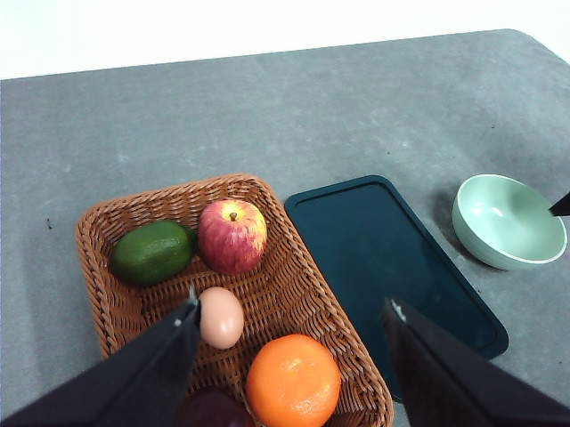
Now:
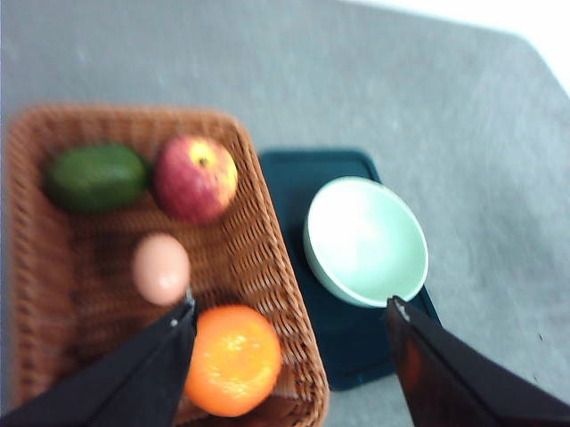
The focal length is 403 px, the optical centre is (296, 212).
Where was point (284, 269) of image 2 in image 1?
[324, 293]
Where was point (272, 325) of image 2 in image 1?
[327, 347]
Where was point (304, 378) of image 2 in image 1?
[365, 389]
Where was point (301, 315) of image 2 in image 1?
[349, 331]
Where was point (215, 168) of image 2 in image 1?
[245, 220]
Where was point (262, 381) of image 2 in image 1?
[324, 394]
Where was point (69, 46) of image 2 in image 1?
[111, 153]
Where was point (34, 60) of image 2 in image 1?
[85, 171]
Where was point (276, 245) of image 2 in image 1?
[312, 274]
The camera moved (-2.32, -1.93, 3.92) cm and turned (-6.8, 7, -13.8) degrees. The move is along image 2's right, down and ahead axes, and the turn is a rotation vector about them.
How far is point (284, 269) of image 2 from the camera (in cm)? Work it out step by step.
Match in image 1: (324, 293)
Lens distortion: small
Without the rotation = (324, 293) rotated by (6.8, -7, 13.8) degrees = (261, 243)
Parallax in y = 243 - 269 = -26 px
Pixels from centre = 243 - 212 = 31 px
Depth = (focal length · move down - pixels from centre · move ahead) / parallax = (403 · (-1.93) - 31 · 3.92) / (-26) = (-777.79 - 121.52) / (-26) = -899.31 / (-26) = 34.6 cm
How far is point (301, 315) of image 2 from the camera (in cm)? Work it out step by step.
Match in image 1: (349, 331)
Lens distortion: small
Without the rotation = (349, 331) rotated by (6.8, -7, 13.8) degrees = (276, 284)
Parallax in y = 284 - 315 = -31 px
Pixels from centre = 284 - 212 = 72 px
Depth = (focal length · move down - pixels from centre · move ahead) / parallax = (403 · (-1.93) - 72 · 3.92) / (-31) = (-777.79 - 282.24) / (-31) = -1060.03 / (-31) = 34.2 cm
